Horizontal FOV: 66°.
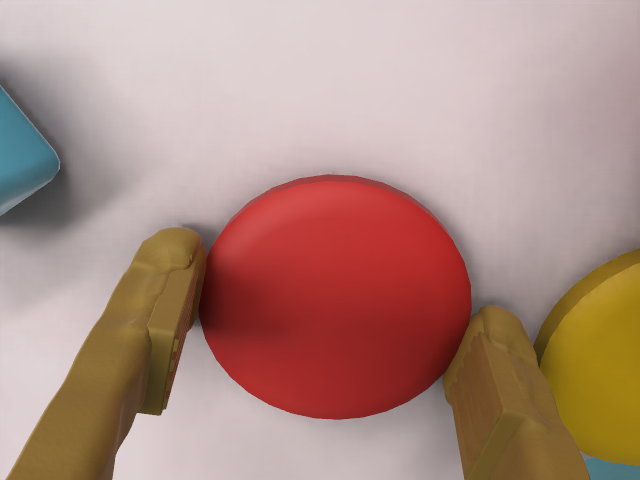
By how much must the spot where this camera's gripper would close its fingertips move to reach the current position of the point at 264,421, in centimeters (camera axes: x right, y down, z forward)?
(-2.0, 3.6, 2.0)

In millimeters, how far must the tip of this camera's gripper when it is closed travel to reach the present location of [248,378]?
29

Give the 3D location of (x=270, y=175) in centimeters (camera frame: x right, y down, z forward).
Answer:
(-1.2, -1.6, 12.3)

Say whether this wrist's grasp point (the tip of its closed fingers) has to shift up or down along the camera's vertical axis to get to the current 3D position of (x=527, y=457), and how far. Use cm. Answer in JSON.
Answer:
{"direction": "down", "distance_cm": 2.0}

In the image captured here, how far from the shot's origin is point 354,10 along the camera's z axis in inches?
4.24

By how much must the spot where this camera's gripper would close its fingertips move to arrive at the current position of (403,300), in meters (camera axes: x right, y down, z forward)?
(0.018, -0.006, -0.009)

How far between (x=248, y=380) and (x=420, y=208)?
0.066 metres

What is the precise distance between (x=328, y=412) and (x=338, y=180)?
6.7 centimetres

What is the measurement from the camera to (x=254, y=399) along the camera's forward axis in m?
0.150

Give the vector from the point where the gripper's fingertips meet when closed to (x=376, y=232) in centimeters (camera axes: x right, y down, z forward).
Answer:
(1.1, -2.3, -1.6)

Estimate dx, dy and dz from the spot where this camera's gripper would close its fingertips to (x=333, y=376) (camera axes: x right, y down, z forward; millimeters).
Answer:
(1, 16, 0)

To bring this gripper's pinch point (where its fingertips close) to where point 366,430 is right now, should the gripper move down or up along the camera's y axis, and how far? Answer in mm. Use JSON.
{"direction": "down", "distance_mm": 39}

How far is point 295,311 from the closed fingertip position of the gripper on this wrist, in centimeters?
1.2

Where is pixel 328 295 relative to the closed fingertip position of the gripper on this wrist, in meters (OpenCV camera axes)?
(-0.001, -0.007, -0.009)

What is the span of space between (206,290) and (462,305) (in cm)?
6.5

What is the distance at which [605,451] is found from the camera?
5.67 inches

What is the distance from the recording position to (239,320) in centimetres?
12.9

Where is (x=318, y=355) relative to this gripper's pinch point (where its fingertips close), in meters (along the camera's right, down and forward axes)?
(-0.003, 0.010, -0.002)

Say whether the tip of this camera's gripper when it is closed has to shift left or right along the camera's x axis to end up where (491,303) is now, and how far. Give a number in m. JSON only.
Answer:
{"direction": "right", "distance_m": 0.044}

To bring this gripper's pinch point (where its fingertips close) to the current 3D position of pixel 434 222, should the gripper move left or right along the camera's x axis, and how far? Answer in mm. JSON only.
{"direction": "right", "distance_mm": 25}
